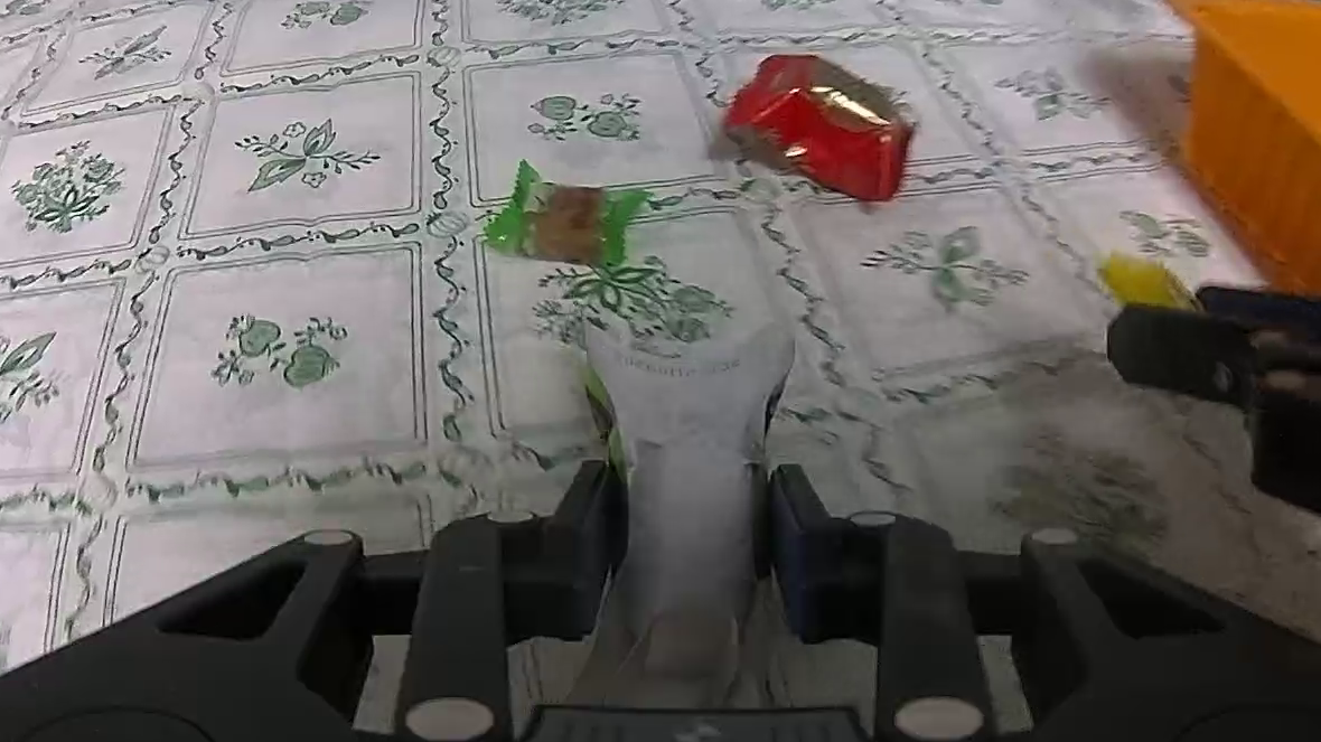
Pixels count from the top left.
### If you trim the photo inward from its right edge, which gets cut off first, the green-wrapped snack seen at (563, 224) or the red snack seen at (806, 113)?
The red snack.

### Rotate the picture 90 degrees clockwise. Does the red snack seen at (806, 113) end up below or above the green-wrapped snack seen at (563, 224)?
Below.

